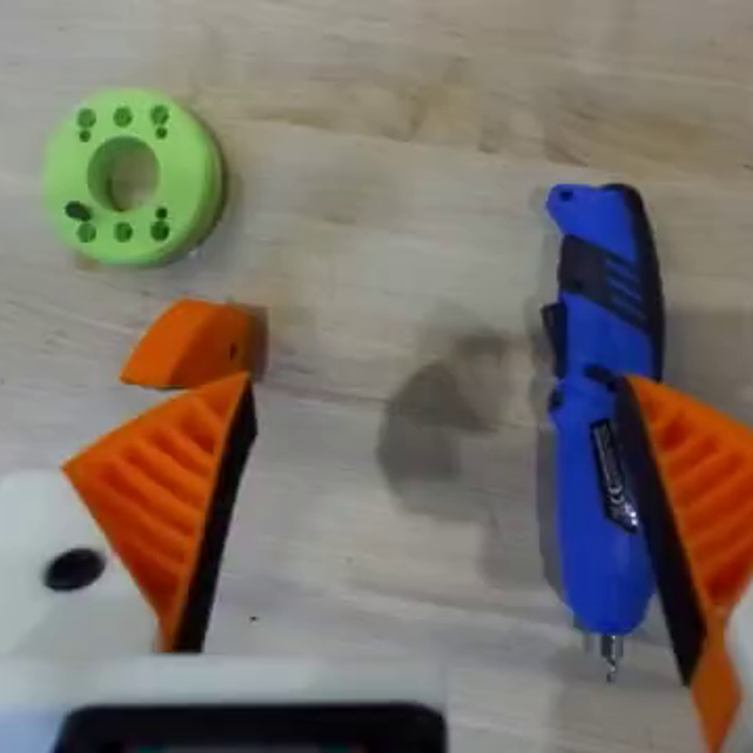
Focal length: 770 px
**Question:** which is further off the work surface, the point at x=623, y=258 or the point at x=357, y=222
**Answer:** The point at x=623, y=258

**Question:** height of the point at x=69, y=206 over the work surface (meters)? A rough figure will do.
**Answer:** About 0.03m

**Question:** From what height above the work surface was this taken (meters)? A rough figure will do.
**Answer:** About 0.38m

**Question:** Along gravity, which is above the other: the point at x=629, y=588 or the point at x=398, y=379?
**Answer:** The point at x=629, y=588

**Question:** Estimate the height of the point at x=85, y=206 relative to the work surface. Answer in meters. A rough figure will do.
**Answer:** About 0.02m

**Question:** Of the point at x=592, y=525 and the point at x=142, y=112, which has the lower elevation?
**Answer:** The point at x=142, y=112

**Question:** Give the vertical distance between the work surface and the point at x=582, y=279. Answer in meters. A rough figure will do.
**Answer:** About 0.03m

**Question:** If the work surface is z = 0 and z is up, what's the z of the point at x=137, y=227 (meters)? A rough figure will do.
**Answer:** About 0.02m

